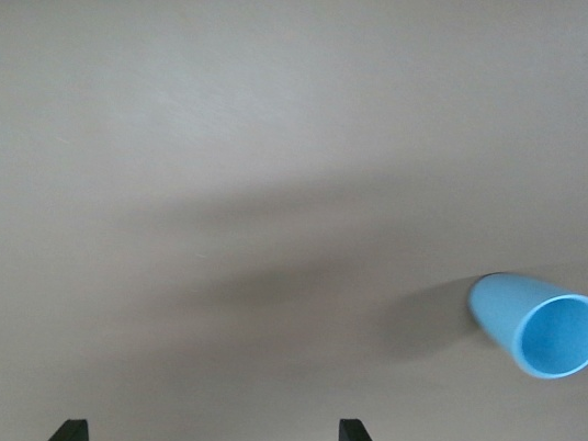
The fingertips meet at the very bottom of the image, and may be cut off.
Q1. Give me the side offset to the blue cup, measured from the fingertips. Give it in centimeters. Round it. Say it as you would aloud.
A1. thirty-two centimetres right

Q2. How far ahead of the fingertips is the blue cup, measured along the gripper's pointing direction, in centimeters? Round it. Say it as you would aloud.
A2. twenty-four centimetres

